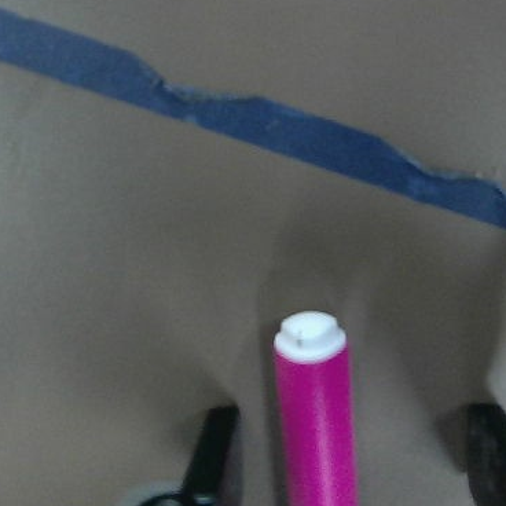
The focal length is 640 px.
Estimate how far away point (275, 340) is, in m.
0.14
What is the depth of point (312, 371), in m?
0.13
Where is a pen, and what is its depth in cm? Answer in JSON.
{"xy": [318, 443], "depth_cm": 13.6}
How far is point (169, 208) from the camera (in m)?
0.14
